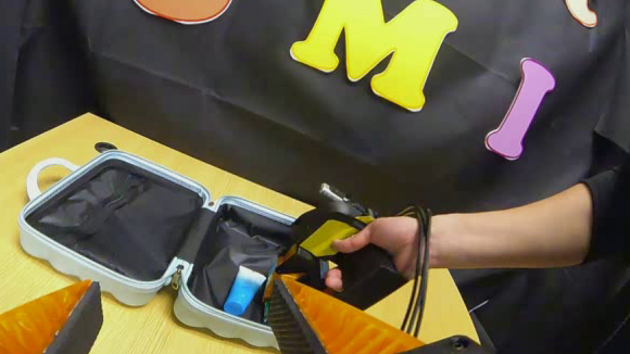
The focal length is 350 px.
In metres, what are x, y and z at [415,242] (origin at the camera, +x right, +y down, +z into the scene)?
(0.109, 0.077, 0.348)

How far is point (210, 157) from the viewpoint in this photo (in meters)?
0.822

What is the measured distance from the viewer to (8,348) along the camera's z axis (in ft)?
0.198

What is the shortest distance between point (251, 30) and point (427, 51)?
418mm

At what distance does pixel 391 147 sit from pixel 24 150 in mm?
814

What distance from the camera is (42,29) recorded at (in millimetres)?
574

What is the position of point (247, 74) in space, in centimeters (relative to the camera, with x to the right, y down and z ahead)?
(-14.4, -26.2, 73.2)

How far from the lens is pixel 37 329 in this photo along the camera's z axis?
0.076m

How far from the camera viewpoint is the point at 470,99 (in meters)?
0.804

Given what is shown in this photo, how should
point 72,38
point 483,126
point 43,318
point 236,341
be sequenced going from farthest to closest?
point 483,126
point 72,38
point 236,341
point 43,318

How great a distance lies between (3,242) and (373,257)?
45.7 cm

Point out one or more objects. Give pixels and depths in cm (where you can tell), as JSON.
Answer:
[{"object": "tube", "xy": [246, 289], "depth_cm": 47.9}, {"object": "pale blue suitcase", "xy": [89, 267], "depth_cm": 31.4}, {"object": "black cable", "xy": [418, 280]}]

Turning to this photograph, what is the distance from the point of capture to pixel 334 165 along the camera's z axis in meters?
0.846

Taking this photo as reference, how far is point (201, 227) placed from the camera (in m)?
0.487

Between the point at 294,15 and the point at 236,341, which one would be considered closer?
the point at 236,341

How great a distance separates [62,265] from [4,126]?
0.683 m

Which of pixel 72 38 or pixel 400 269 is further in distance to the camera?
pixel 72 38

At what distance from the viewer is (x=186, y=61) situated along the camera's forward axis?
27.76 inches
